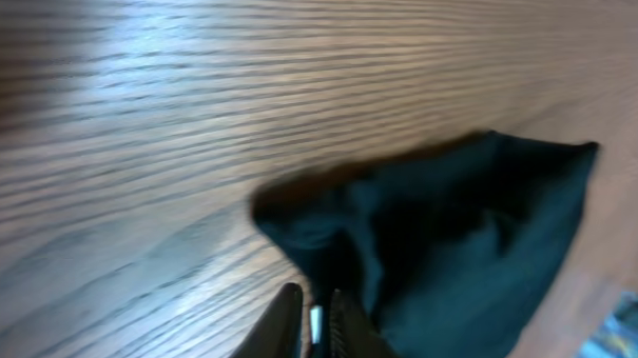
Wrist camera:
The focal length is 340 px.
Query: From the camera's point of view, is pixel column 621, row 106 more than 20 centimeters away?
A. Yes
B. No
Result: A.
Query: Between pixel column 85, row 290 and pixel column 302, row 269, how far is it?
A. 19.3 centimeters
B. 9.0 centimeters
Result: B.
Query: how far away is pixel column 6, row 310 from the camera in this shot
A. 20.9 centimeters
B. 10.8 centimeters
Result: B.
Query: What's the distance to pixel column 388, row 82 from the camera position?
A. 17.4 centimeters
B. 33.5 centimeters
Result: A.
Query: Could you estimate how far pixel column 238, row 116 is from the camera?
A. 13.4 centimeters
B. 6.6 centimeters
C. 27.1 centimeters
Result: A.
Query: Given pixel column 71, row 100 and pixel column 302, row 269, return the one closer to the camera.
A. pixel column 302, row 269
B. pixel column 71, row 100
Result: B.
